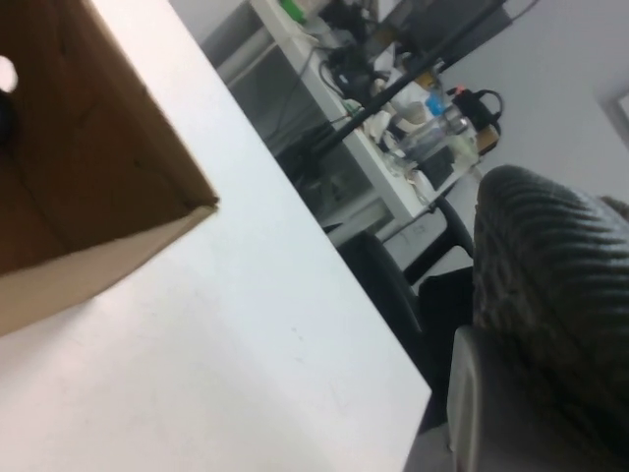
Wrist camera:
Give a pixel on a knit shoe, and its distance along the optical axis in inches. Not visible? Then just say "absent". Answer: (550,265), 3.3 in
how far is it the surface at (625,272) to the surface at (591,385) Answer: around 0.6 in
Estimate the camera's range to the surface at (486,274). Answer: around 4.4 in
